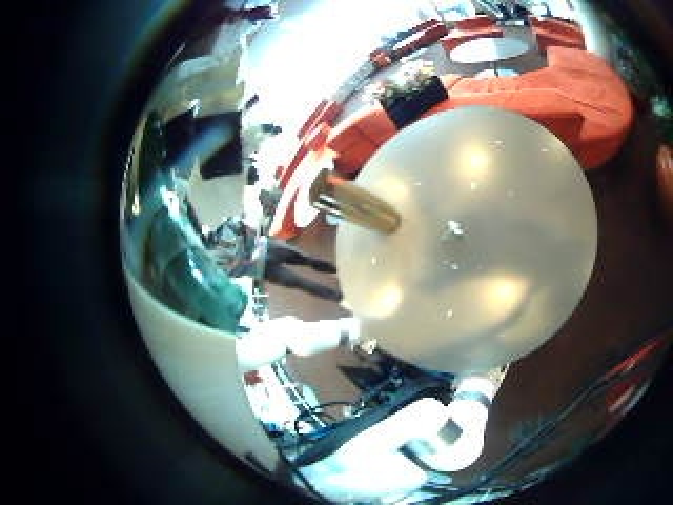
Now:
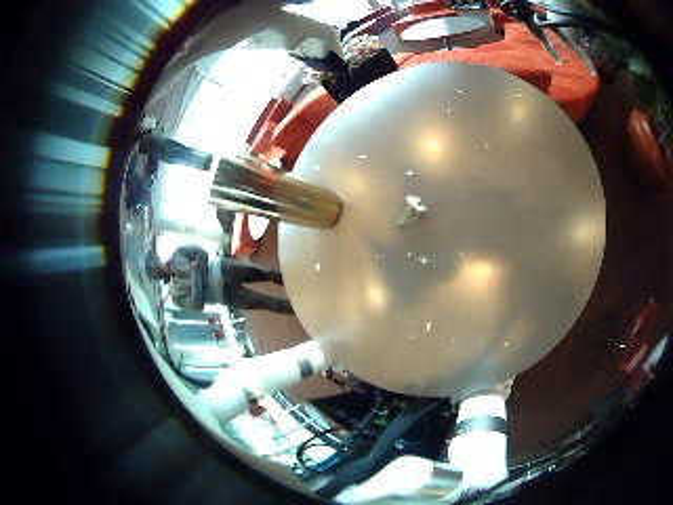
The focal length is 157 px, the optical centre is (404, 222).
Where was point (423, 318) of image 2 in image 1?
[446, 309]
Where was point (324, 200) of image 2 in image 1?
[388, 213]
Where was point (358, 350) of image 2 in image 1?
[391, 328]
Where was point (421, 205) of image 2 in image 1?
[460, 229]
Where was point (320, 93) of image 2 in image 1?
[376, 109]
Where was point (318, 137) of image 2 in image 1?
[383, 159]
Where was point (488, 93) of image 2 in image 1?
[522, 146]
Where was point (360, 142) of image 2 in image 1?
[419, 171]
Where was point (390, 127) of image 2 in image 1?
[443, 164]
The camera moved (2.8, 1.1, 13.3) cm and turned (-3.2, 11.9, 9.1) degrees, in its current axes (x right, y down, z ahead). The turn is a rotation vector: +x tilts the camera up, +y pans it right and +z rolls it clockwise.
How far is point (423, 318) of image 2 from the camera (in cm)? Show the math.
Same point in image 1: (446, 309)
Lens distortion: too large to triangulate
Depth by eye ~ 24.7 cm
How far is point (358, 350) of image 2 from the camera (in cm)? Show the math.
Same point in image 1: (391, 328)
Lens distortion: too large to triangulate
Depth by eye ~ 28.3 cm
